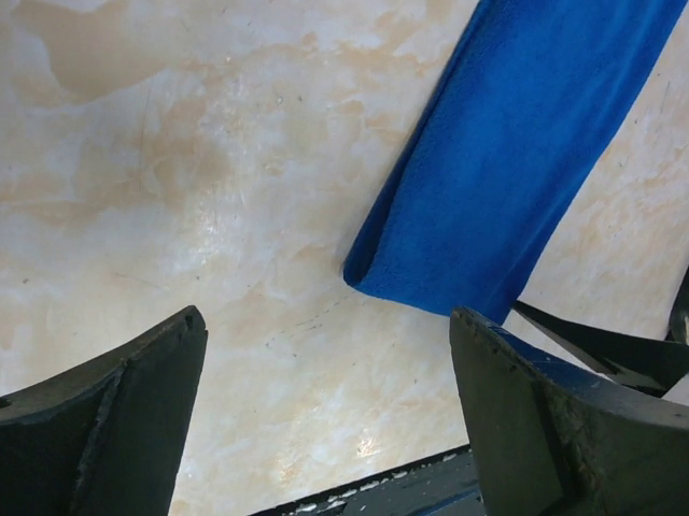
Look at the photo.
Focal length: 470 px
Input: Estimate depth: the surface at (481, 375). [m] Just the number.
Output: 0.119
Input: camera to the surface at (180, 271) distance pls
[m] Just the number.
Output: 0.191
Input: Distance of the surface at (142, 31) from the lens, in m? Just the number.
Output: 0.148
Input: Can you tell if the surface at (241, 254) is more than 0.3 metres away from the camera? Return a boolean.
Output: false
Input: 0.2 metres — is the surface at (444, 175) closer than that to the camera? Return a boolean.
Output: false
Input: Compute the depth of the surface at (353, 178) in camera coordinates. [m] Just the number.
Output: 0.224
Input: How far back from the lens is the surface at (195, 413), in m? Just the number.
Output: 0.227
